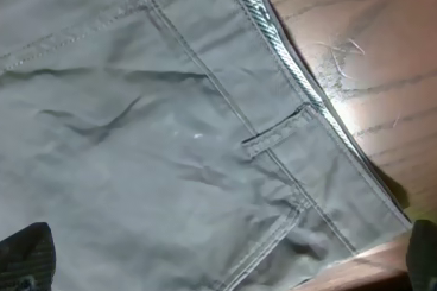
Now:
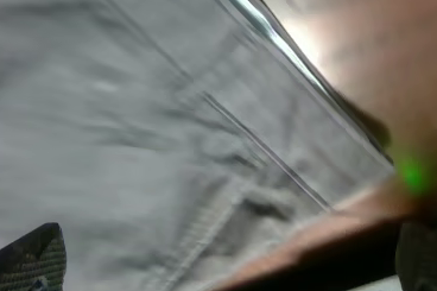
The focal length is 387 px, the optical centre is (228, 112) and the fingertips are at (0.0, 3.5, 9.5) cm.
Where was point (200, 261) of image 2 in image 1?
[242, 288]
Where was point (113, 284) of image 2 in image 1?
out of view
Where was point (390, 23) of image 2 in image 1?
[413, 110]
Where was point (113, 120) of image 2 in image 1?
[196, 162]
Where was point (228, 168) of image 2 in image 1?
[278, 209]
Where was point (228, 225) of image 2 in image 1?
[270, 257]
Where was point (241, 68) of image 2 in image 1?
[298, 133]
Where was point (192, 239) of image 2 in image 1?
[239, 267]
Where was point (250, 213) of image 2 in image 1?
[290, 250]
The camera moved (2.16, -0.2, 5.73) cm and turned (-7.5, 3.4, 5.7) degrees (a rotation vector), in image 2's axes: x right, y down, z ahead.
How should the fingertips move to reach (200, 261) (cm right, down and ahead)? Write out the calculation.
In image 1: (242, 288)
Lens distortion: small
Corrected for the turn = (242, 288) rotated by (7.5, -3.4, -5.7) degrees = (233, 229)
Shift in x = 233 − 200 = 33 px
Pixels from centre = 233 − 228 = 5 px
Depth = (focal length × move right − pixels from centre × move ahead) ÷ shift = (387 × 2.16 − 5 × 5.73) ÷ 33 = (835.92 − 28.65) ÷ 33 = 807.27 ÷ 33 = 24.5 cm
Right of the camera = (x − centre x) × depth ÷ focal length = (200 − 228) × 24.5 ÷ 387 = -1.8 cm
Down from the camera = (y − centre y) × depth ÷ focal length = (261 − 112) × 24.5 ÷ 387 = 9.4 cm
Offset = (right, down, depth) − fingertips = (-1.8, 9.4, 24.5) − (0.0, 3.5, 9.5) = (-1.8, 5.9, 15.0) cm
Between the fingers? no
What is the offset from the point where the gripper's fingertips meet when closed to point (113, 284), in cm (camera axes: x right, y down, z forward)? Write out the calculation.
In image 1: out of view, so can't triangulate
Depth by eye ≈ 25.2 cm
Right of the camera = (x − centre x) × depth ÷ focal length = (113 − 228) × 25.2 ÷ 387 = -7.5 cm
Down from the camera = (y − centre y) × depth ÷ focal length = (284 − 112) × 25.2 ÷ 387 = 11.2 cm
Offset = (right, down, depth) − fingertips = (-7.5, 11.2, 25.2) − (0.0, 3.5, 9.5) = (-7.5, 7.7, 15.7) cm
Between the fingers? no
